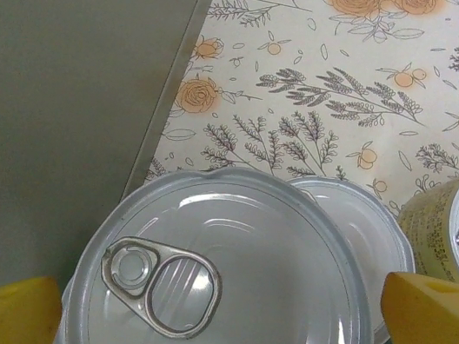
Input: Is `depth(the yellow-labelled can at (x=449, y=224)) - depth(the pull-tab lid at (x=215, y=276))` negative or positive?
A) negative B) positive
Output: B)
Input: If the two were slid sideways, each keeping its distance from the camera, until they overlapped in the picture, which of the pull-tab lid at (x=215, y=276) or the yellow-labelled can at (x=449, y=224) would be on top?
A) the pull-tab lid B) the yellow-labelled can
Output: A)
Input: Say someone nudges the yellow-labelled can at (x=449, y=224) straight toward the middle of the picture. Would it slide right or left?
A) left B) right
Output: A)
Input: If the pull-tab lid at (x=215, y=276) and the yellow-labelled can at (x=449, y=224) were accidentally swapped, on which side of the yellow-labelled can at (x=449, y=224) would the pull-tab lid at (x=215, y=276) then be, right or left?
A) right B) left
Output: A)
